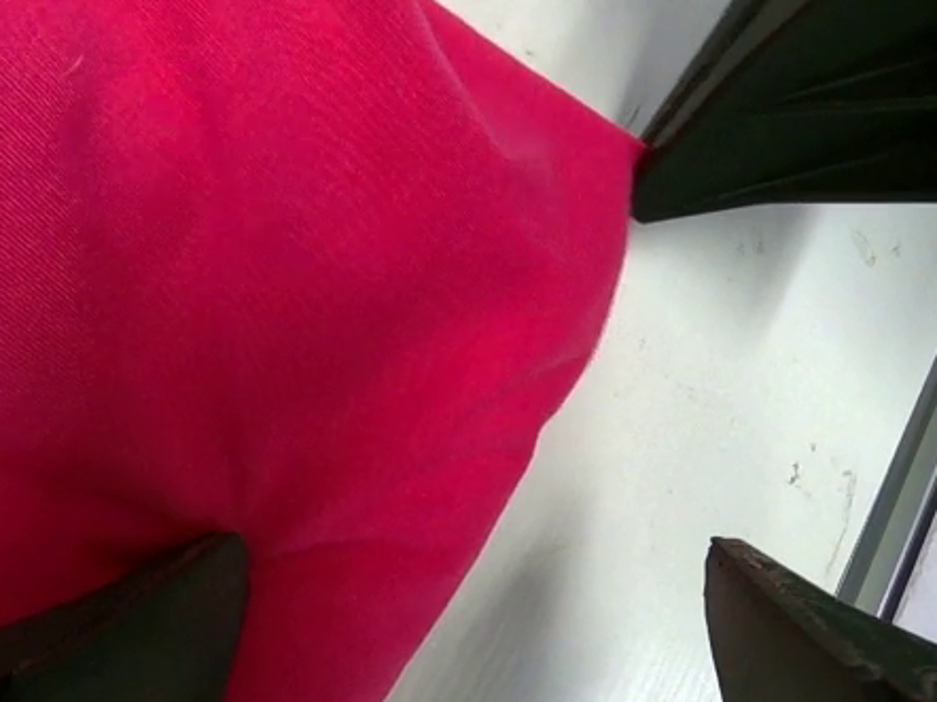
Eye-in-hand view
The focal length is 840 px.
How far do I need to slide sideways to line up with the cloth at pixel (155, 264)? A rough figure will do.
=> Left by 5 centimetres.
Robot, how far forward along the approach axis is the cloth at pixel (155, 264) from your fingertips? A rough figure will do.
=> Approximately 2 centimetres.
